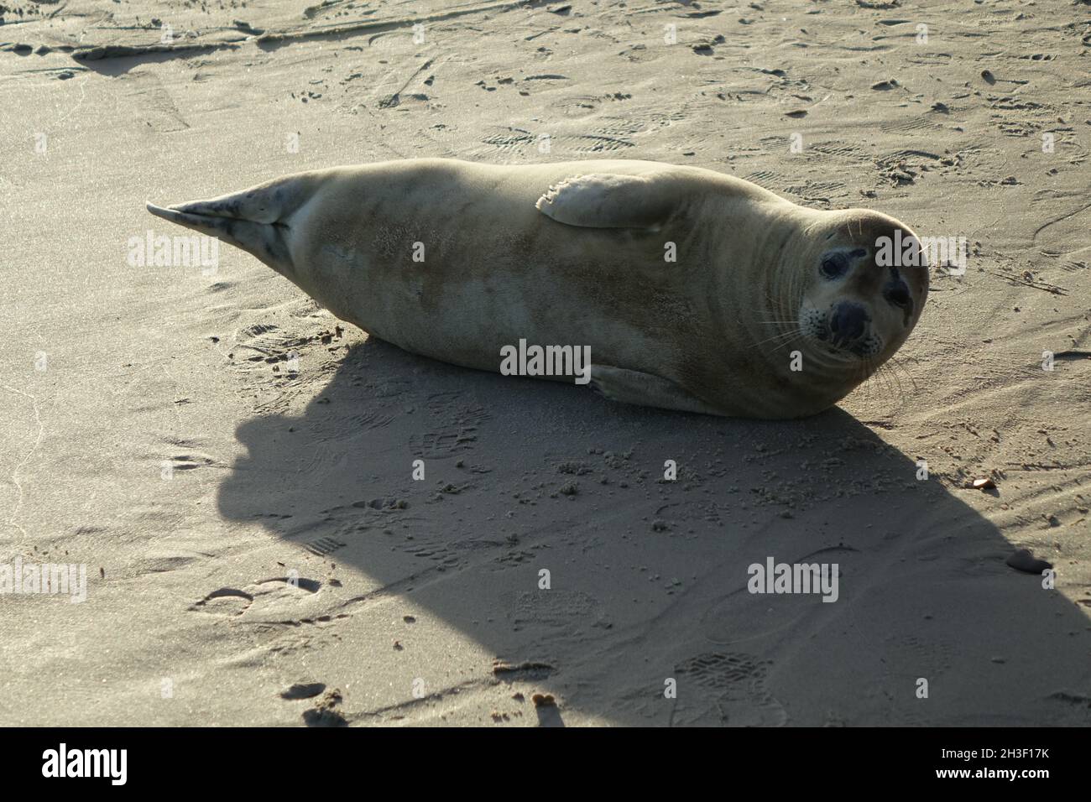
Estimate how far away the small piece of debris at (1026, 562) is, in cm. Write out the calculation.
Edge pixels: (1005, 559), (1052, 568)
True span: about 14.6 cm
Span in the image = sqrt((1052 - 1005)^2 + (568 - 559)^2) = 48 px
Focal length: about 1190 px
Distance from the camera = focal length * true span / span in the image = 1190 * 14.6 / 48 = 362.0 cm
